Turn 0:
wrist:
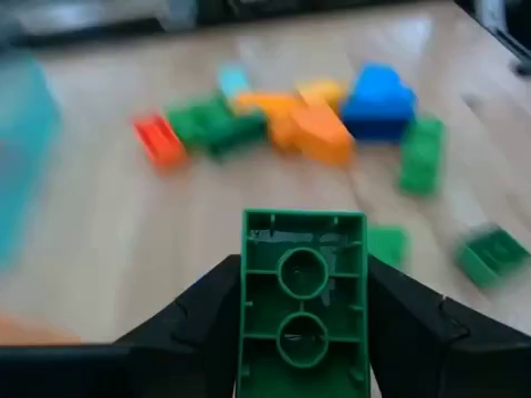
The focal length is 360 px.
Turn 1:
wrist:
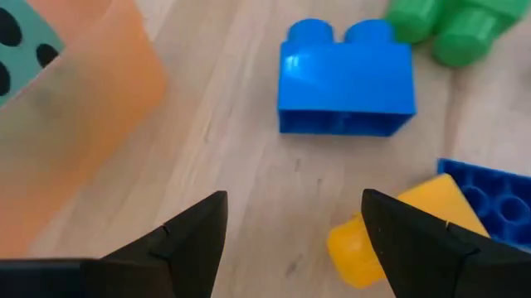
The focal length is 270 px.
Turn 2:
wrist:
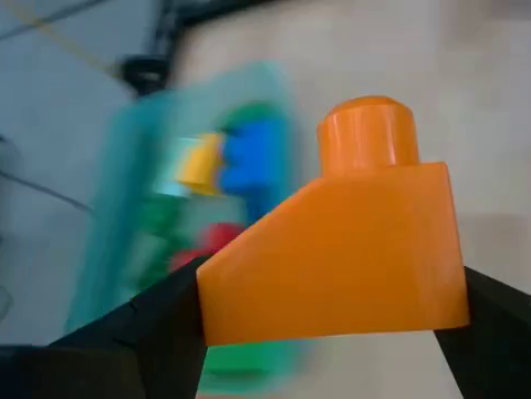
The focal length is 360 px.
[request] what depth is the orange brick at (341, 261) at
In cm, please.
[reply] 8 centimeters
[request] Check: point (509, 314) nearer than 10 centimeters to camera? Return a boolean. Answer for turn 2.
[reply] True
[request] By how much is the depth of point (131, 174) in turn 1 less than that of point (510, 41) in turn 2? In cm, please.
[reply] 12 centimeters
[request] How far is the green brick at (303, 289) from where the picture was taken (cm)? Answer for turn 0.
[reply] 10 centimeters
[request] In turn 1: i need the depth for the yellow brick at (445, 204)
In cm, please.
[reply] 11 centimeters
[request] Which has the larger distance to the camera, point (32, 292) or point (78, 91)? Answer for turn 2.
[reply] Point (78, 91)
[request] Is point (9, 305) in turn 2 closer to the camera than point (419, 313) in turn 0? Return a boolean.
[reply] False
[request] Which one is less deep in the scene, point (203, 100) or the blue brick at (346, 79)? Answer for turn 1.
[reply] The blue brick at (346, 79)
